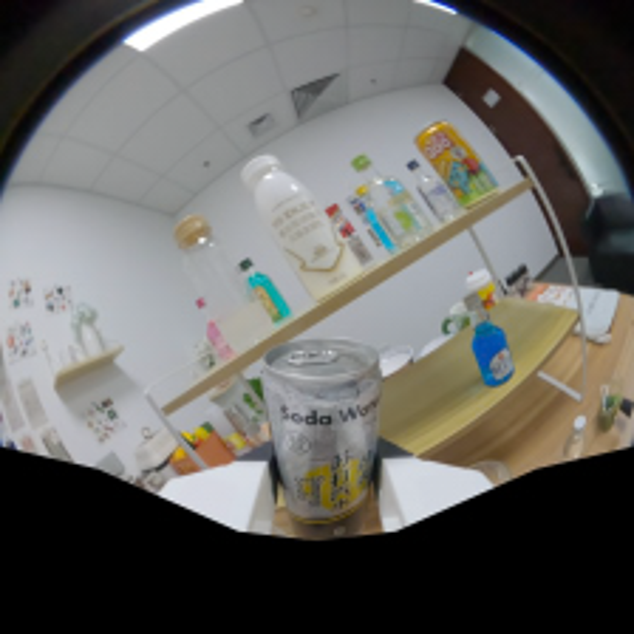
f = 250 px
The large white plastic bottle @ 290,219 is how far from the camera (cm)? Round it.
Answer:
19cm
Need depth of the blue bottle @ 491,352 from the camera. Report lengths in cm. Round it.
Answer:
19cm
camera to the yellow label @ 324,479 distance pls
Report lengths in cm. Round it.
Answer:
8cm
